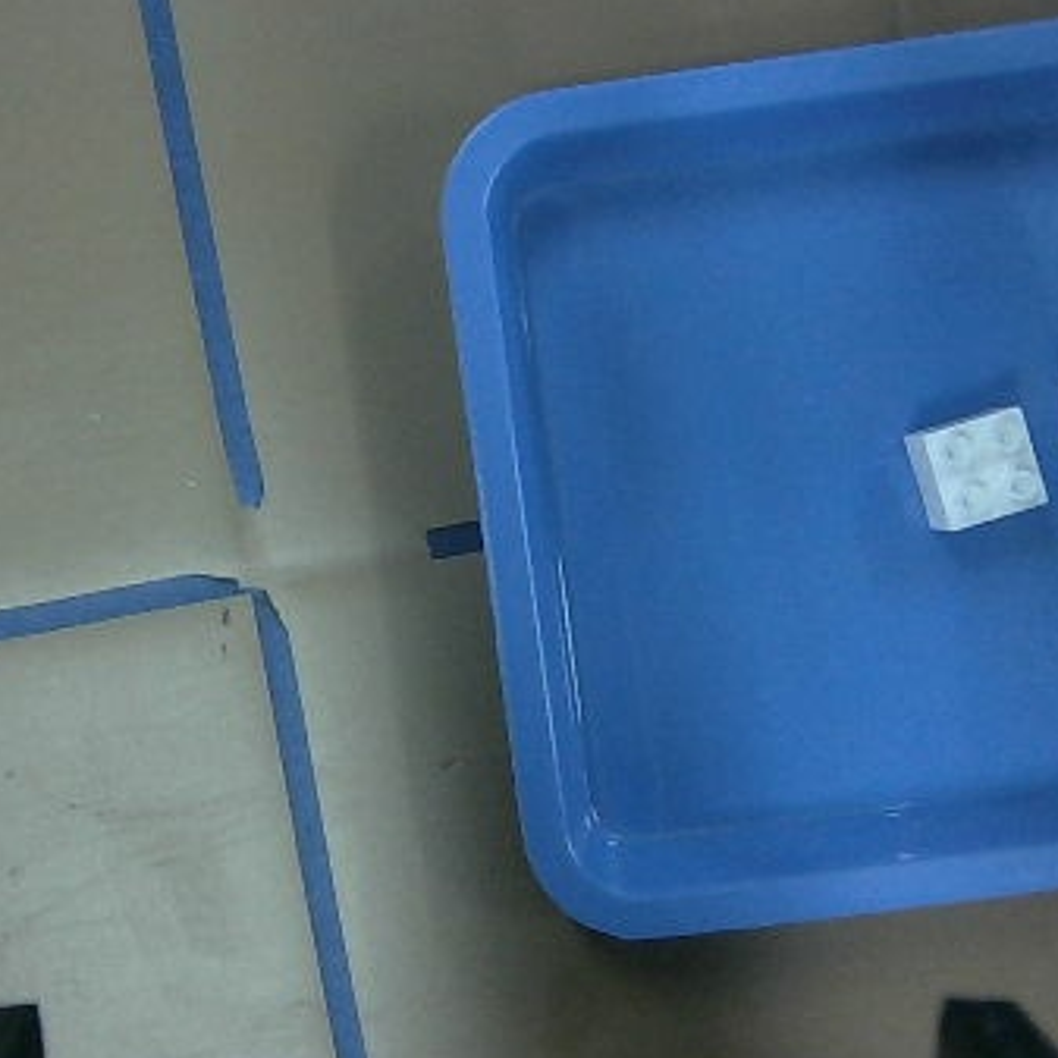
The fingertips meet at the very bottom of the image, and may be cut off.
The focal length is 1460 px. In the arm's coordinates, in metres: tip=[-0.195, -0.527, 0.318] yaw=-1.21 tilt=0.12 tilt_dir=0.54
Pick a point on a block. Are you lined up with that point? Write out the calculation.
Block: pixel (974, 466)
Going straight down, the gripper lands at: (452, 674)
Gap right in the image ~ 0.165 m
Gap up in the image ~ 0.066 m
Image right, in the arm's axes = (cos(yaw), sin(yaw)) = (cos(-1.21), sin(-1.21)) = (0.353, -0.936)
Image up, in the arm's axes = (-sin(yaw), cos(yaw)) = (0.936, 0.353)
Move = gap right * image right + gap up * image up = 0.165 * (0.353, -0.936) + 0.066 * (0.936, 0.353) = (0.120, -0.131) m
New position = tip + move = (-0.195, -0.527) + (0.120, -0.131) = (-0.075, -0.658) m
Length of the move = sqrt(0.120**2 + (-0.131)**2) = 0.178 m
Lined up (within 0.02 m)? 0.178 >= 0.02, so no
